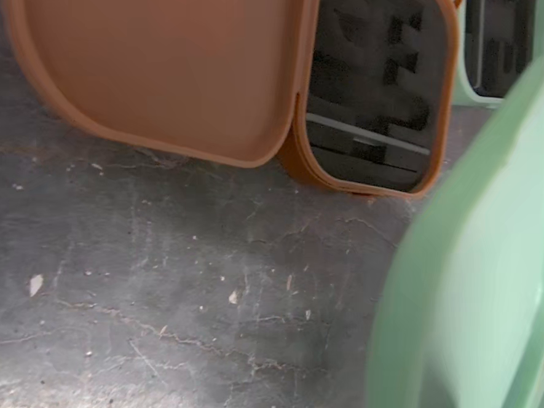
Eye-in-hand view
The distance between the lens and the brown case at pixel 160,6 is 12 centimeters.
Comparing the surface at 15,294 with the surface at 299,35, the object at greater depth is the surface at 299,35.
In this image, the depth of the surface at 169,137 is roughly 13 centimeters.
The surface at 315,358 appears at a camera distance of 21 centimeters.
